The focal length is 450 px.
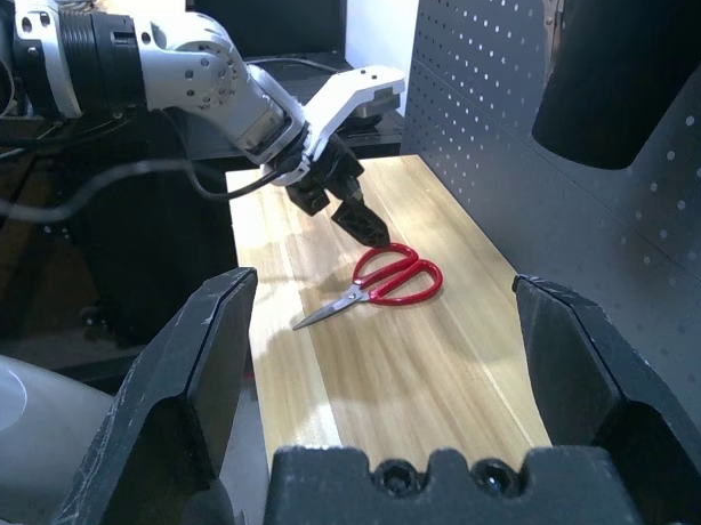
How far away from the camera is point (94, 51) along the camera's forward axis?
25.7 cm

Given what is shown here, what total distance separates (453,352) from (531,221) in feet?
0.52

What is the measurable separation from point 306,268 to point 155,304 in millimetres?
681

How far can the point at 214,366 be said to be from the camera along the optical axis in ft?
0.29

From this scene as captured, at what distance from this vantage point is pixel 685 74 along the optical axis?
221mm

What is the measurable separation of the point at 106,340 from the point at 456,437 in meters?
1.03

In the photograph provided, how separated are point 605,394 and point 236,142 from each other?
31.0 centimetres

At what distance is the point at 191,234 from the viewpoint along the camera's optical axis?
2.545ft

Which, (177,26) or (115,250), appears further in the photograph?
(115,250)

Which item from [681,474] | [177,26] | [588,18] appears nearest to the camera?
[681,474]

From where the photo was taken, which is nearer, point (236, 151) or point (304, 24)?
point (236, 151)

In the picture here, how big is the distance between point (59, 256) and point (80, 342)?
1.311ft

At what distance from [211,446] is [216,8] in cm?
151.6

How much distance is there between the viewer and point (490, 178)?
0.51 meters

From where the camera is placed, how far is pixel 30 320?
1155 millimetres

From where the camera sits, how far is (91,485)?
6.3cm

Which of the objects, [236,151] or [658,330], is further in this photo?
[236,151]

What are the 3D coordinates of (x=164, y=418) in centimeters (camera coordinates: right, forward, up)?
(-3.1, 7.7, -2.6)

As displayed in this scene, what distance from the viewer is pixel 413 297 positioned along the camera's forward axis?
43.9cm

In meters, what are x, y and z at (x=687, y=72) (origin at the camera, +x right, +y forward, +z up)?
(0.166, 0.221, 0.093)

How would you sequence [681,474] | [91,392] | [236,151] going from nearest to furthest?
[681,474] → [91,392] → [236,151]

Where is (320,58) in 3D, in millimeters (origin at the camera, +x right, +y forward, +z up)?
(-93, 1383, 625)

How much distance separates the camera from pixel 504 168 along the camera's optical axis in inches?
19.11
